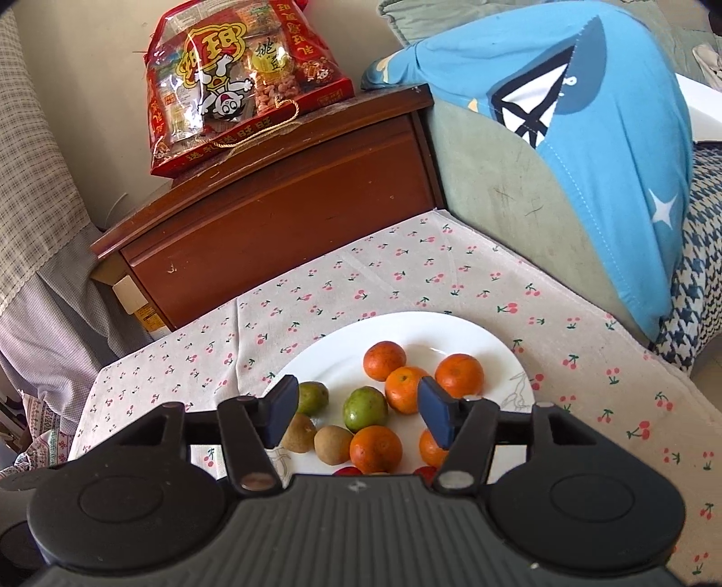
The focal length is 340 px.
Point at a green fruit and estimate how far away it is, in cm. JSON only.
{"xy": [364, 408], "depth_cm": 20.5}
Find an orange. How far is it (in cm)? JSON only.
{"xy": [375, 449], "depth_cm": 17.9}
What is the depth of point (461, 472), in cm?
5.8
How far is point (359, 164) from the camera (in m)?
0.40
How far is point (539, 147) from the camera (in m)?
0.19
